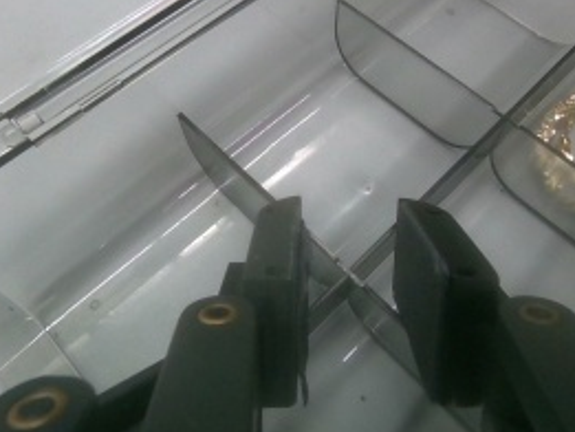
[request] Compute the norm of the vector from pixel (x=494, y=89) to the smoky dividers at pixel (x=424, y=87).
[reply] ~1.4in
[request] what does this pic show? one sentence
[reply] A dark two-jaw gripper is poised over a clear, compartmented plastic case with smoky dividers, with a shiny gold item partly visible at the right edge.
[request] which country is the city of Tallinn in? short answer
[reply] Estonia
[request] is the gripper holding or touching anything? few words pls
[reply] Not clearly; jaws open around a divider
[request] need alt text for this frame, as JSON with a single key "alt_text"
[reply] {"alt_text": "Dark gripper jaws open over a clear plastic organizer with translucent grey dividers"}
